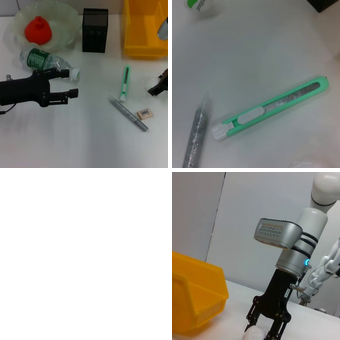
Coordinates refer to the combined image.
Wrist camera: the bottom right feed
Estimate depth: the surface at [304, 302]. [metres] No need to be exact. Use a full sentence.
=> The surface at [304, 302] appears at a camera distance of 2.12 metres.
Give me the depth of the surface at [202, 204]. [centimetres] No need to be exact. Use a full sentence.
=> The camera sees the surface at [202, 204] at a depth of 75 centimetres.
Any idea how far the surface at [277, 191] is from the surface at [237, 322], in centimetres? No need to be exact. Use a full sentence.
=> The distance of the surface at [277, 191] from the surface at [237, 322] is about 52 centimetres.
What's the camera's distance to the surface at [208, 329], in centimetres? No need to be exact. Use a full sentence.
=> The camera is separated from the surface at [208, 329] by 45 centimetres.
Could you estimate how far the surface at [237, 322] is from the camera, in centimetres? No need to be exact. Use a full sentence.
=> The distance from the camera to the surface at [237, 322] is 52 centimetres.
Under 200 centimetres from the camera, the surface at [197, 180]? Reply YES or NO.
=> YES
